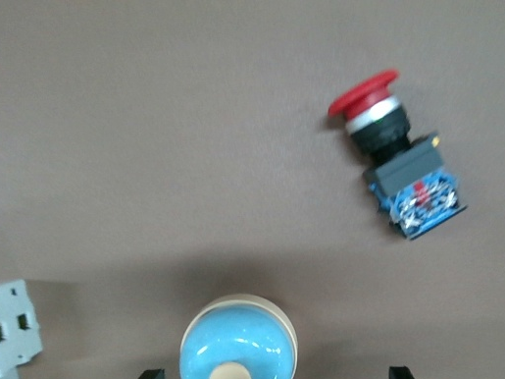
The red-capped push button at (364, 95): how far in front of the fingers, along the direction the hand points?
Around 0.022 m to go.
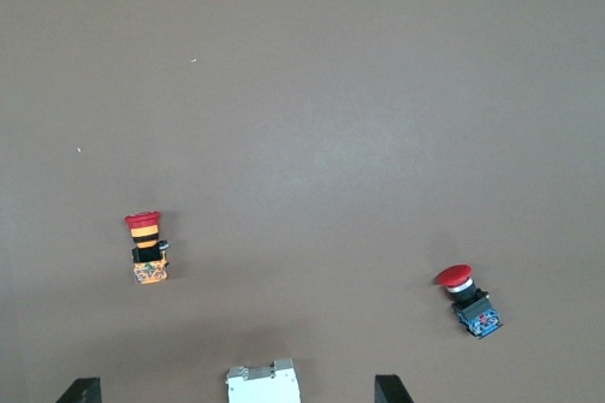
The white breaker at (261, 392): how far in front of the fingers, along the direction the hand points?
Around 0.325 m to go.
